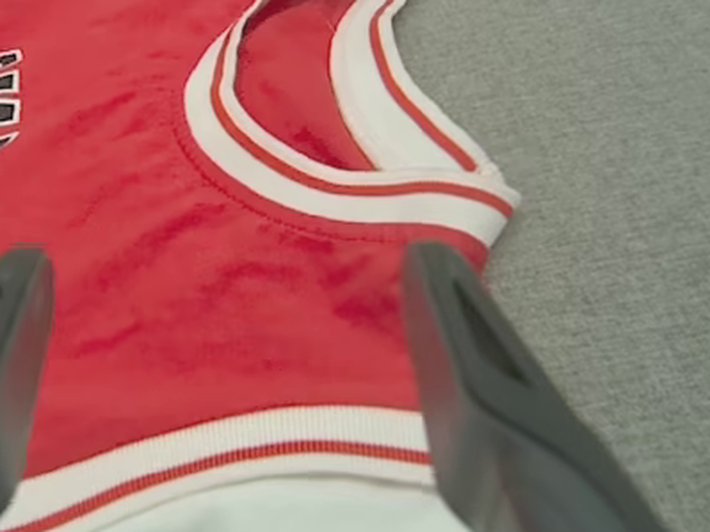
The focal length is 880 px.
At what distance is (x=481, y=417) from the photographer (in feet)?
0.278

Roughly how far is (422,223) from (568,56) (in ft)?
0.327

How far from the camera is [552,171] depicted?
24.4cm

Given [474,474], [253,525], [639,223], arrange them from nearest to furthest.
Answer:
[474,474]
[253,525]
[639,223]

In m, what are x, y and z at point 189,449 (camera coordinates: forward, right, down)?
(0.181, -0.034, 0.038)

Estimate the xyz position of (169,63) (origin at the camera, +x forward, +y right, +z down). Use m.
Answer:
(0.293, -0.063, -0.069)

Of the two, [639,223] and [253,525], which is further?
[639,223]

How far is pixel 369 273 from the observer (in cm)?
21.0

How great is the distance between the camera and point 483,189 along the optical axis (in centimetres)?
22.1

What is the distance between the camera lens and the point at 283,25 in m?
0.296

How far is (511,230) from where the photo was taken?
0.757 ft

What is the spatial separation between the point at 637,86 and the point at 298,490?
16.2 cm

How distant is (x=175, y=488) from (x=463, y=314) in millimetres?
98

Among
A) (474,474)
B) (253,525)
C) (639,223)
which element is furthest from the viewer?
(639,223)

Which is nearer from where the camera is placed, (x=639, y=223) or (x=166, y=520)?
(x=166, y=520)

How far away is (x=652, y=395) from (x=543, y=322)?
2.7cm

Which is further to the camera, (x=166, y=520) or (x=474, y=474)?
(x=166, y=520)

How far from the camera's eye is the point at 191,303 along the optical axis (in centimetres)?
21.3

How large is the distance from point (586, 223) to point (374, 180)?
5.2 centimetres

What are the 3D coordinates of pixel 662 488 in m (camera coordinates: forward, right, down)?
(0.184, 0.057, 0.042)

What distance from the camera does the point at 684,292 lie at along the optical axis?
21.4cm

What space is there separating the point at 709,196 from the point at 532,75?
0.221ft

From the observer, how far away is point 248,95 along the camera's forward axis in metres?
0.269
